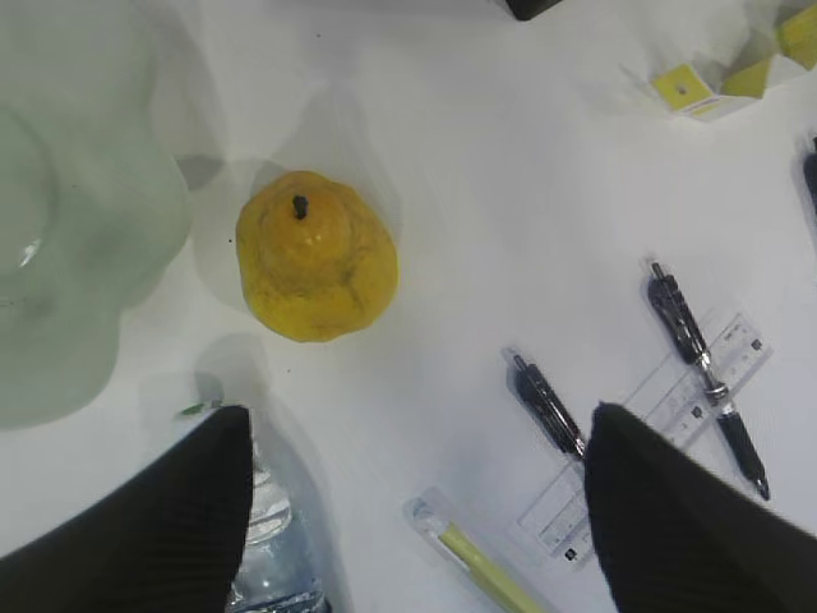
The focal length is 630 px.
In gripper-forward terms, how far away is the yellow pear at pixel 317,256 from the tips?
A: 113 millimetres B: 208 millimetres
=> A
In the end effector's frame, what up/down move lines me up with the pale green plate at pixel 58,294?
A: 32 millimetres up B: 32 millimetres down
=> B
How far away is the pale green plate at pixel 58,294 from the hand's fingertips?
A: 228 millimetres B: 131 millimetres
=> A
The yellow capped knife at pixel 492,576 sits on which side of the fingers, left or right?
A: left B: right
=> B
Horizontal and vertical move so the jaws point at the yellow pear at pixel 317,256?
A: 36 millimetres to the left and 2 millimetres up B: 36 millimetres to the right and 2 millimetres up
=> A
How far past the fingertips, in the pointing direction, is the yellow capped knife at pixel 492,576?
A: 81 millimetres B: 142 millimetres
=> B
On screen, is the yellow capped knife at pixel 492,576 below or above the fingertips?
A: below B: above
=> A
